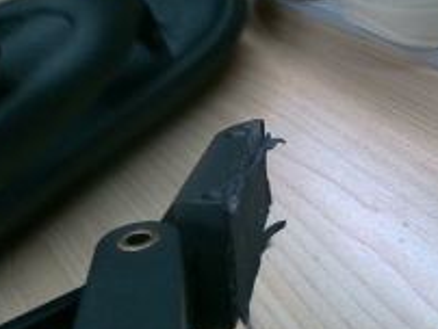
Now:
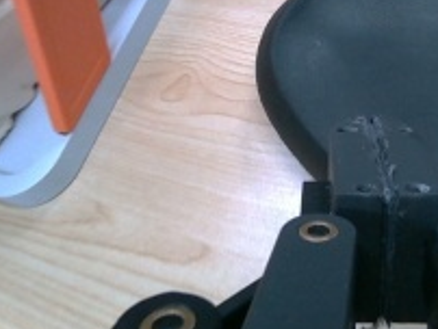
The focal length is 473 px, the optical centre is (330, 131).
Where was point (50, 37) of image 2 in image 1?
out of view
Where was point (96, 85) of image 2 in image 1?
out of view
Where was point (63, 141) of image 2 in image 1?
out of view
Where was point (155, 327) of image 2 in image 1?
on the gripper
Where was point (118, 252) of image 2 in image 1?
out of view
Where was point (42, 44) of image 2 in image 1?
out of view
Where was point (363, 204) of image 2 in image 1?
out of view
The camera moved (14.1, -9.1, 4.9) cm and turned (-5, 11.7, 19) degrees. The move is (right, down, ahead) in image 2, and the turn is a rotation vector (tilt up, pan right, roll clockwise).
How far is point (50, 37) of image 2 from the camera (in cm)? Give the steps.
Match in image 1: out of view, so can't triangulate
Depth by eye: about 17.2 cm
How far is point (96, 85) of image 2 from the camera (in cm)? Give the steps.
Match in image 1: out of view, so can't triangulate
Depth by eye: about 19.6 cm
